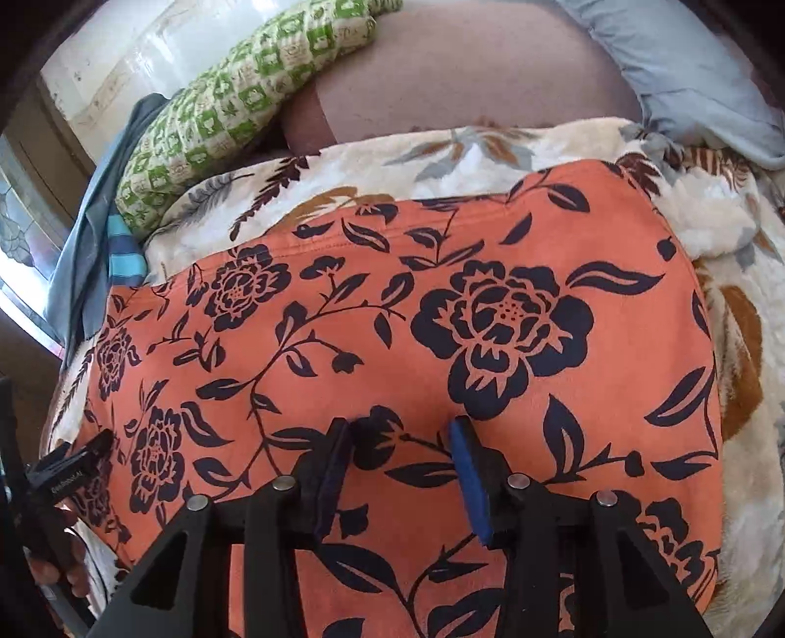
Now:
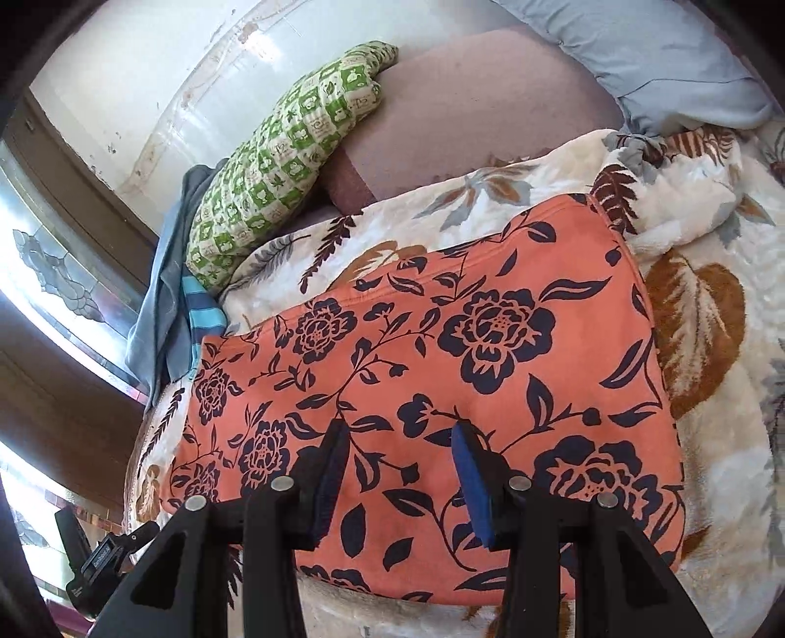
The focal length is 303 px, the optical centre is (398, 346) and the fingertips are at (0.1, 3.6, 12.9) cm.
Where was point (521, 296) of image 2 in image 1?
[539, 276]
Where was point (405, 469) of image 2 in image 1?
[347, 514]
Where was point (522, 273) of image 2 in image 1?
[539, 245]
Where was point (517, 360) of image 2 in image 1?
[533, 374]
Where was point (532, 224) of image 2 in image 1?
[554, 185]
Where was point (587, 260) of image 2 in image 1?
[631, 245]
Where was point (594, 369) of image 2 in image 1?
[639, 397]
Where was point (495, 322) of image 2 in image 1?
[501, 310]
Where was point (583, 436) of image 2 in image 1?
[627, 491]
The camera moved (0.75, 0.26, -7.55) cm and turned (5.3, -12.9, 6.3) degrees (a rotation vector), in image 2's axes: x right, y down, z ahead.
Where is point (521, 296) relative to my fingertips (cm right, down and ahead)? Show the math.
Same point in image 1: (539, 276)
Lens distortion: significant, but it mostly cancels in the depth
Without the rotation = (539, 276) rotated by (-5.3, 12.9, -6.3) degrees = (620, 276)
Parallax in x = 620 − 521 = 99 px
Pixels from centre = 620 − 398 = 222 px
Depth = (focal length × move right − pixels from centre × move ahead) / parallax = (303 × 0.75 − 222 × (-7.55)) / 99 = (227.25 − (-1676.1)) / 99 = 1903.35 / 99 = 19.2 cm
Right of the camera ≈ 8.5 cm
Down from the camera ≈ -3.4 cm
Offset = (right, down, depth) − fingertips = (8.5, -3.4, 19.2) − (0.1, 3.6, 12.9) = (8.4, -7.0, 6.3) cm
Between the fingers? no
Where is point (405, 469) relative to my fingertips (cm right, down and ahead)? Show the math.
Same point in image 1: (347, 514)
Lens distortion: too large to triangulate
Depth by eye ≈ 17.3 cm
Right of the camera ≈ 0.4 cm
Down from the camera ≈ 7.5 cm
Offset = (right, down, depth) − fingertips = (0.4, 7.5, 17.3) − (0.1, 3.6, 12.9) = (0.3, 3.9, 4.4) cm
Between the fingers? no
